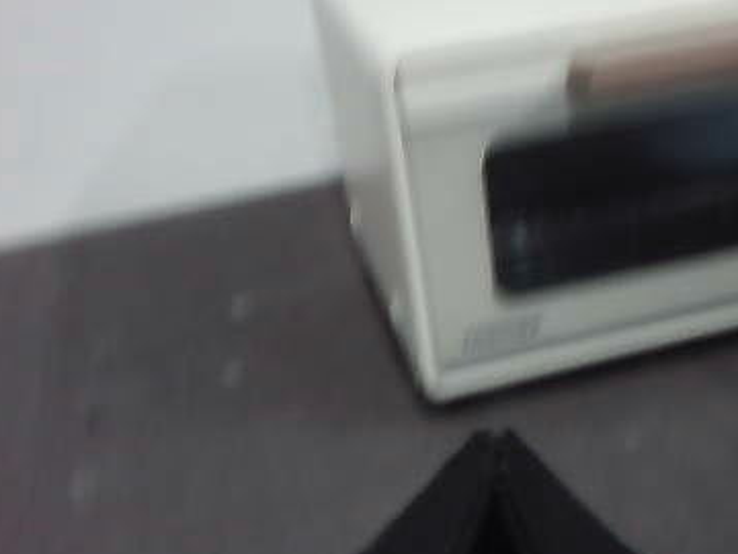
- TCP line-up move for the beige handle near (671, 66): Right 77 mm / up 13 mm
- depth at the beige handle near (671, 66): 409 mm
